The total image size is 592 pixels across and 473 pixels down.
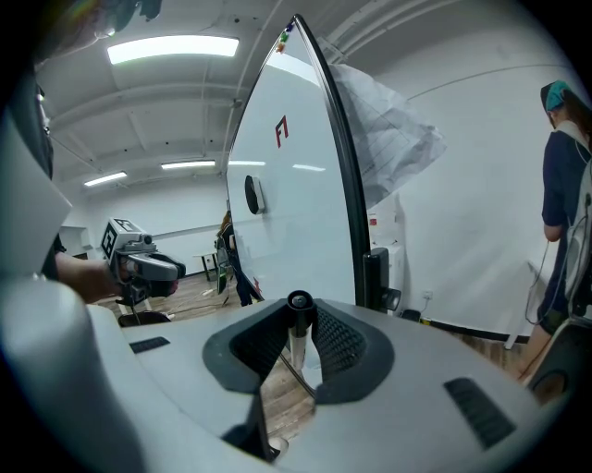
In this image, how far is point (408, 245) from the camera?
3.489ft

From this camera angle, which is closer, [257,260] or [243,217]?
[257,260]

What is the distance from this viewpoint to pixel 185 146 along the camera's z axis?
255.9 cm

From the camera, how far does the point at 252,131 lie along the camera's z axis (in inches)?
16.45

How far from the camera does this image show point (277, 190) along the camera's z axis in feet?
1.051

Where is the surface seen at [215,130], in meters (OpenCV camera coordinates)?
(-1.883, -2.345, 2.476)

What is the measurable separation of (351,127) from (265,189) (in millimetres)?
282

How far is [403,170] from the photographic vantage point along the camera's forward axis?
133 mm

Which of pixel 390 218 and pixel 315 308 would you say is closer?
pixel 315 308

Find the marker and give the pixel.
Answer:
(297, 345)

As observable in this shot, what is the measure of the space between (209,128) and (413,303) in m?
4.499

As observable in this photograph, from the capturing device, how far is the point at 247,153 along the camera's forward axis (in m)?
0.490

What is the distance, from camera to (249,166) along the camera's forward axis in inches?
19.03

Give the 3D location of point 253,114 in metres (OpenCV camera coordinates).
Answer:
(-0.154, -0.412, 0.382)

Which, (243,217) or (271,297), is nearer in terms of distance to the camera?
(271,297)

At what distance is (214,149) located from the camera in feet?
10.046

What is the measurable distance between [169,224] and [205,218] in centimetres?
112.5

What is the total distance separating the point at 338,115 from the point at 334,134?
27 millimetres
